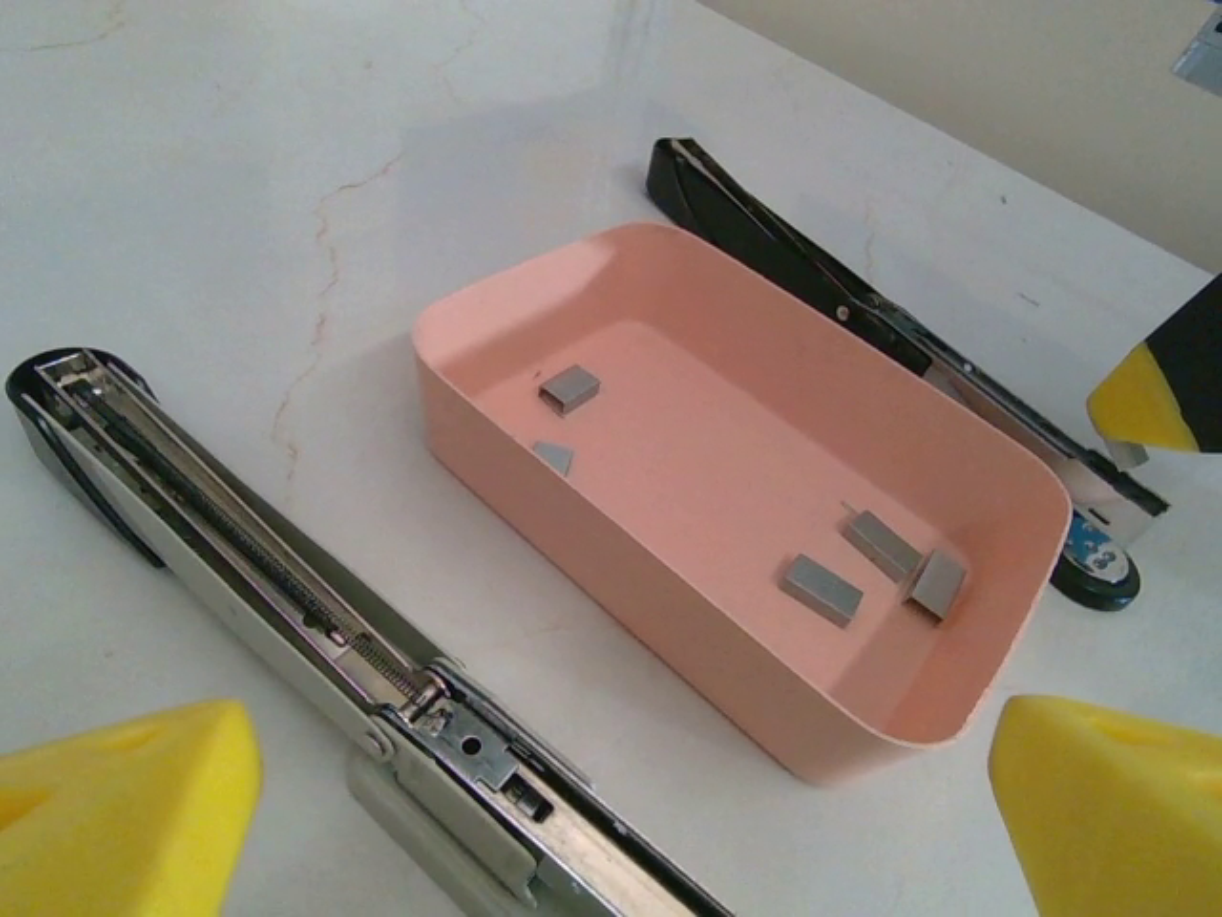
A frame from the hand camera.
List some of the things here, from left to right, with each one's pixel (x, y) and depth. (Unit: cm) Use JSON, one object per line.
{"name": "open silver stapler", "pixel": [501, 820], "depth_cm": 14.7}
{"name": "silver staple block", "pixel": [558, 457], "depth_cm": 24.4}
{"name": "silver staple block", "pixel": [573, 386], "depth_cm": 26.7}
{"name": "pink plastic box", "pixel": [690, 442], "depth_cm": 26.9}
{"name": "silver staple block", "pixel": [810, 583], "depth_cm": 23.1}
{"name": "silver staple block", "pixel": [879, 543], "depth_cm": 24.9}
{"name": "silver staple block", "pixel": [936, 587], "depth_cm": 24.2}

